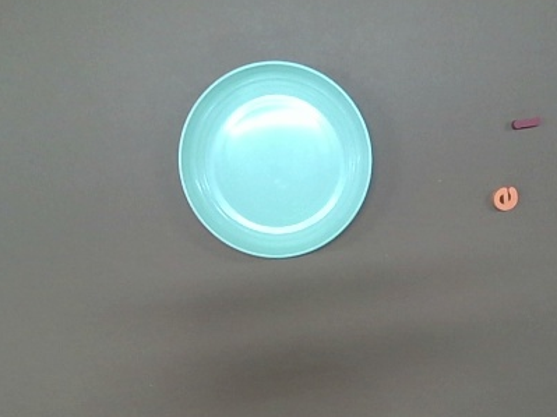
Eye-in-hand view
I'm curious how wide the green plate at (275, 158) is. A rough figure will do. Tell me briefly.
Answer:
Roughly 20 cm.
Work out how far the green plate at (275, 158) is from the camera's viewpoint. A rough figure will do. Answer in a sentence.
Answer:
I'd estimate 57 cm.
